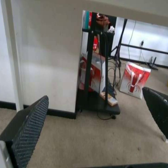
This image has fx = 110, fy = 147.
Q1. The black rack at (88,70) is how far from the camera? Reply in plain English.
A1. Its depth is about 98.3 centimeters.

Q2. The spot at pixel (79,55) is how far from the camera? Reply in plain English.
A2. Its depth is about 84.0 centimeters.

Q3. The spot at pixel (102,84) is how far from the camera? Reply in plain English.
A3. Its depth is about 108.8 centimeters.

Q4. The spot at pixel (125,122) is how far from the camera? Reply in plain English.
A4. Its depth is about 105.7 centimeters.

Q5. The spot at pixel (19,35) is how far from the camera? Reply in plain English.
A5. Its depth is about 78.6 centimeters.

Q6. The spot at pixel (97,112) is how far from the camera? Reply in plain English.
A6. Its depth is about 111.4 centimeters.

